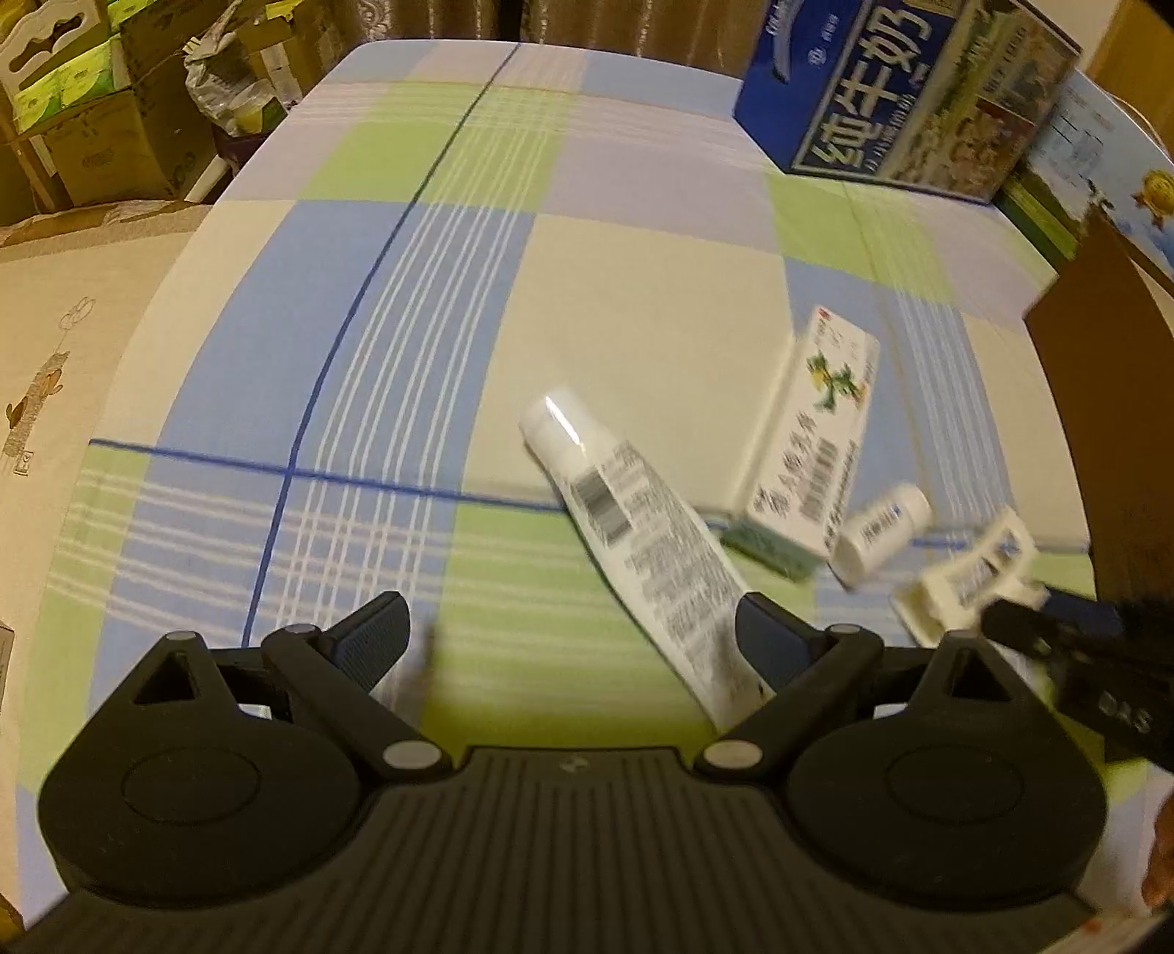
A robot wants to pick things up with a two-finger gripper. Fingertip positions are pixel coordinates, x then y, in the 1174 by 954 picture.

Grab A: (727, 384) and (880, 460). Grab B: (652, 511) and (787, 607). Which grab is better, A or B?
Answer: A

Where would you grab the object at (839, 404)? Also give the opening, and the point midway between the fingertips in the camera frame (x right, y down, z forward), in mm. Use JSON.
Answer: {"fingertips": [[745, 403], [858, 467]], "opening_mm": 61, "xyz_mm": [102, -14, 228]}

